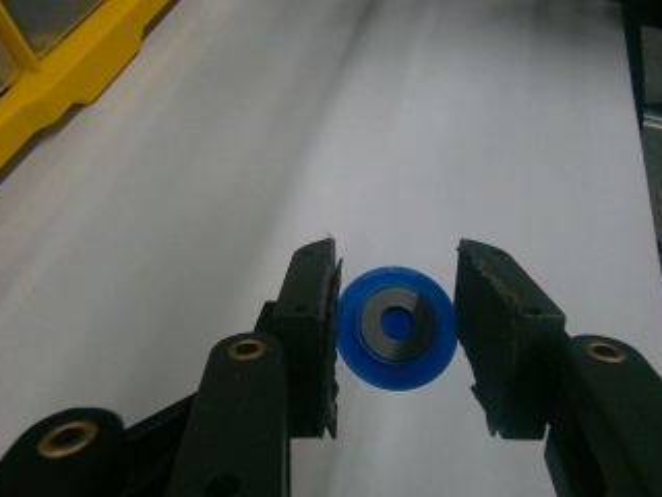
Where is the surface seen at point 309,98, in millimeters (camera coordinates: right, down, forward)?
(-12, -84, 252)

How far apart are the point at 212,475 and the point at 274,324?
2.9cm

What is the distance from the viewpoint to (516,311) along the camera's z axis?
0.233 ft

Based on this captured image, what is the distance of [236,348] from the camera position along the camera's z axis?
0.232ft

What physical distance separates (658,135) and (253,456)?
1.45 meters

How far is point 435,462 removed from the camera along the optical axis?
0.15 metres

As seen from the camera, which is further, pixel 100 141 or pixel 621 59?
pixel 621 59

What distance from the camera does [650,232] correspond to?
0.682 feet

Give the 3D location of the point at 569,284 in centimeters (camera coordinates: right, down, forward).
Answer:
(10.6, 1.6, 19.3)

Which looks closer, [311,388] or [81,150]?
[311,388]

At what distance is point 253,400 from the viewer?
0.06 meters

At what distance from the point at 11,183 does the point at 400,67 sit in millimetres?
211

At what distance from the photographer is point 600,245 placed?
0.669ft

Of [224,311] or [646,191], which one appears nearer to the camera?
[224,311]

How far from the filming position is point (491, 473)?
153mm

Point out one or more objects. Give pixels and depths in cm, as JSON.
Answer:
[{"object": "small blue disc", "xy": [396, 328], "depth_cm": 8.7}]

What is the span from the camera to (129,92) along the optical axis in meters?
0.25

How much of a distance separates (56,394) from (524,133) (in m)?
0.25
